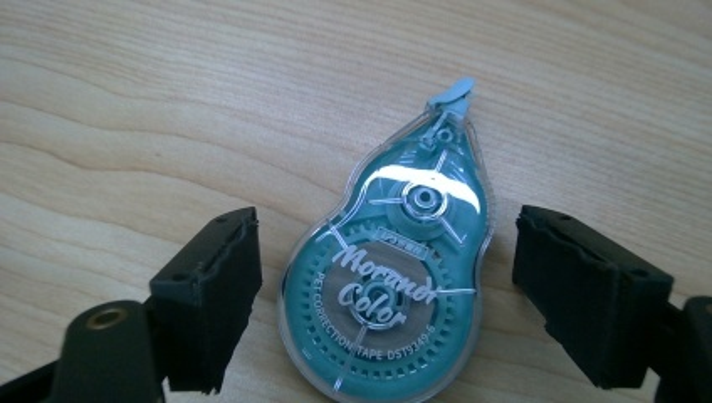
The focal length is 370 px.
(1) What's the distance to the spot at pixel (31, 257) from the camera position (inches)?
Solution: Around 4.4 in.
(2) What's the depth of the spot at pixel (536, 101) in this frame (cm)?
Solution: I'd say 11.8 cm.
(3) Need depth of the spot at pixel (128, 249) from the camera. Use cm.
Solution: Depth: 11.1 cm.
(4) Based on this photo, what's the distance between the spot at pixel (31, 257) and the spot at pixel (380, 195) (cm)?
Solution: Close to 10.9 cm.
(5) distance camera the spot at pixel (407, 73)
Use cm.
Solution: Looks like 12.2 cm.
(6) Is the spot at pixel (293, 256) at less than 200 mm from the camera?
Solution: Yes.
